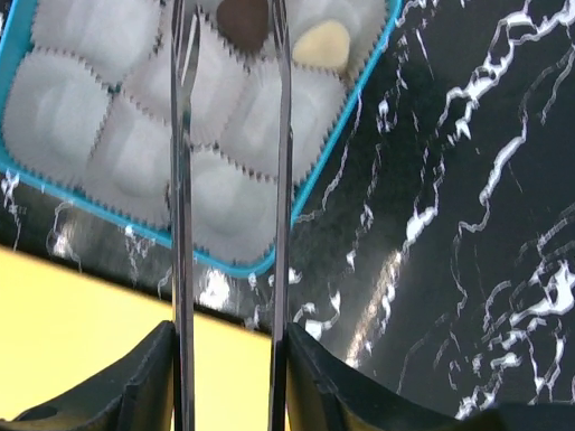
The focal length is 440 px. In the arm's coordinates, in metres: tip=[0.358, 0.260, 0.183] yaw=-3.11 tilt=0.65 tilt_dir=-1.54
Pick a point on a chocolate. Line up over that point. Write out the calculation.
Chocolate: pixel (243, 19)
Where the gripper would land: (230, 261)
Error right in the picture ≈ 0.008 m
Error up in the picture ≈ 0.142 m
Picture right, in the arm's axes = (cos(yaw), sin(yaw)) = (cos(-3.11), sin(-3.11)) = (-1.000, -0.032)
Picture up, in the arm's axes = (-sin(yaw), cos(yaw)) = (0.032, -1.000)
Move = error right · picture right + error up · picture up = 0.008 · (-1.000, -0.032) + 0.142 · (0.032, -1.000) = (-0.003, -0.142) m
New position = tip + move = (0.358, 0.260) + (-0.003, -0.142) = (0.355, 0.118) m
Length of the move = √((-0.003)² + (-0.142)²) = 0.142 m
Lined up before moving (within 0.02 m)? 0.142 ≥ 0.02, so no
